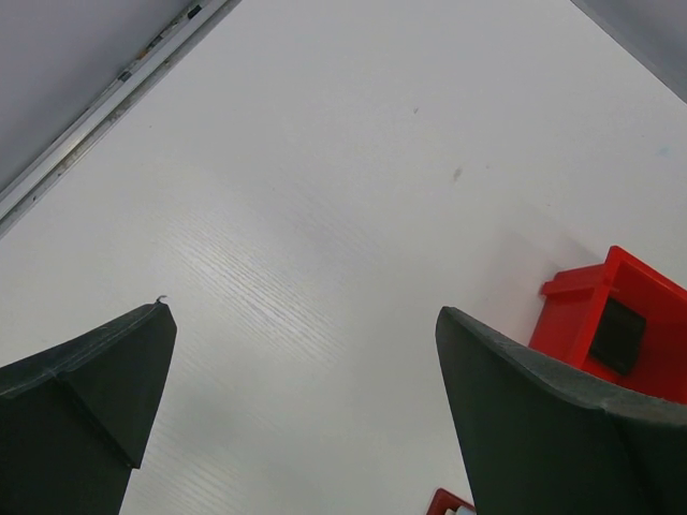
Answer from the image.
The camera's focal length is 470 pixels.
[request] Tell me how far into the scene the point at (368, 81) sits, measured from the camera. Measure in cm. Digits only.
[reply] 45.8
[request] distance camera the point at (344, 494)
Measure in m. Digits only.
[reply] 0.381
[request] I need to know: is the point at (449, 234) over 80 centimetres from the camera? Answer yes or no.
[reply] No
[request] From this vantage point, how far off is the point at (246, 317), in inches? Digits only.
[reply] 15.2
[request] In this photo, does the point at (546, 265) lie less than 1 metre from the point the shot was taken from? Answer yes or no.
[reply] Yes
